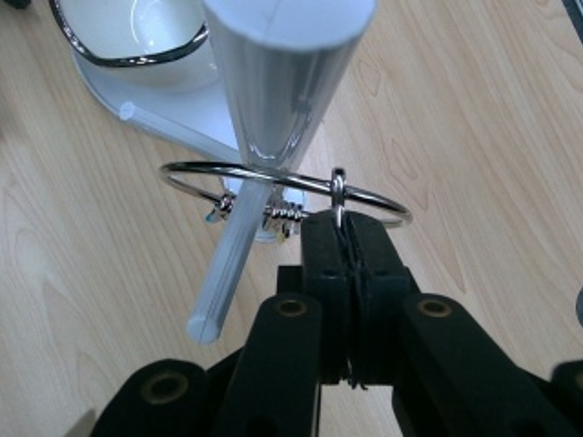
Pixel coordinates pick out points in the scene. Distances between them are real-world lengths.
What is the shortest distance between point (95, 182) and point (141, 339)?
11.9 cm

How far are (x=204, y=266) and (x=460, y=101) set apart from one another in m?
0.240

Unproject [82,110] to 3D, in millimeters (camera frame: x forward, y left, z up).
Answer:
(298, 155, 81)

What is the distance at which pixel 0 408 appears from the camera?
0.911ft

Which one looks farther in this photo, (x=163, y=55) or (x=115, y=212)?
(x=115, y=212)

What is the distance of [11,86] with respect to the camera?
0.296 meters

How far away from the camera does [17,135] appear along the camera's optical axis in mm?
294

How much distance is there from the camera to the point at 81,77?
286 millimetres

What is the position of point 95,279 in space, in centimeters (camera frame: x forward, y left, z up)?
(28.8, 14.1, -4.4)

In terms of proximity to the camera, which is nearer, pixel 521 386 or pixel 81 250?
pixel 521 386

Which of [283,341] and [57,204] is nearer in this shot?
[283,341]

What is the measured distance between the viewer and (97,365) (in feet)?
0.930

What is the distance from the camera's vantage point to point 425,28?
1.041ft

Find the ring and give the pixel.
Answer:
[283,181]

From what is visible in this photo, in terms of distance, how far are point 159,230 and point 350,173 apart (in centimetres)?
15.0

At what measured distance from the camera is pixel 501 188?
312 mm

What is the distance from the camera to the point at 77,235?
291 mm

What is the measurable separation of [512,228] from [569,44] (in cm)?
16.6
